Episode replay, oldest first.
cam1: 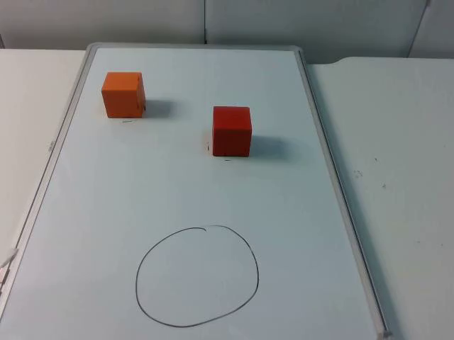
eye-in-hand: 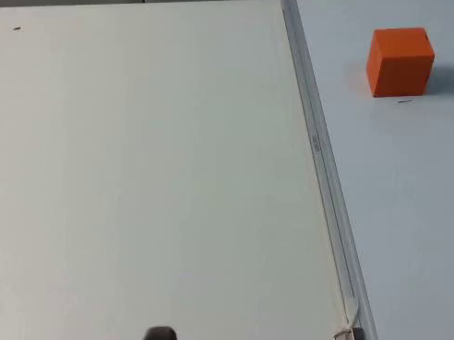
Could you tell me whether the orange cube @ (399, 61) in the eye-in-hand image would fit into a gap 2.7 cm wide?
No
